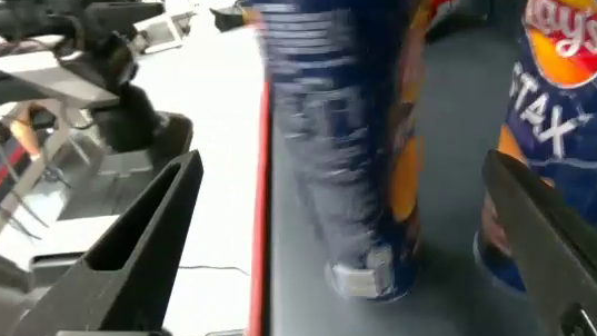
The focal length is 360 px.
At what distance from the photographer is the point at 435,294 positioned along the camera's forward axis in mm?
227

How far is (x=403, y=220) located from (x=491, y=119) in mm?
186

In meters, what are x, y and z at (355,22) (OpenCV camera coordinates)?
(0.017, -0.044, 0.109)

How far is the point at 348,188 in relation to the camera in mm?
156

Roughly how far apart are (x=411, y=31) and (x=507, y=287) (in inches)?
6.94

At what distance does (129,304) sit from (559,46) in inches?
6.33

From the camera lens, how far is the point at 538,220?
9.1 centimetres

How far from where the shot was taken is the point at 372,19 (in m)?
0.111

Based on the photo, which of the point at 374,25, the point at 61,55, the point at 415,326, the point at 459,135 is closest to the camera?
the point at 374,25

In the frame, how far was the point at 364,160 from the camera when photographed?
0.147 m

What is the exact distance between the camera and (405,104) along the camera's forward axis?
0.147m

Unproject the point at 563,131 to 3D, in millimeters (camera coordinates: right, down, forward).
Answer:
(105, -14, 141)

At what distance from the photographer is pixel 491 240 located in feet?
0.702

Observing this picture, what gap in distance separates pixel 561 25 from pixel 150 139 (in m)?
0.518

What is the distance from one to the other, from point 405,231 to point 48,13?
444mm

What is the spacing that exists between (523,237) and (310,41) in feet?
0.274

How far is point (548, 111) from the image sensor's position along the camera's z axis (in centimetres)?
14.4

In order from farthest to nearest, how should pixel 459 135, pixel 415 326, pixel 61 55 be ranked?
pixel 61 55, pixel 459 135, pixel 415 326

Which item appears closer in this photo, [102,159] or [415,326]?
[415,326]

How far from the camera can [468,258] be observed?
0.240 meters

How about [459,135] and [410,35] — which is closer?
[410,35]

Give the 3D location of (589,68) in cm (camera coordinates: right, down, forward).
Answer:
(10.2, -3.5, 12.4)

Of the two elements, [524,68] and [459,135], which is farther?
[459,135]
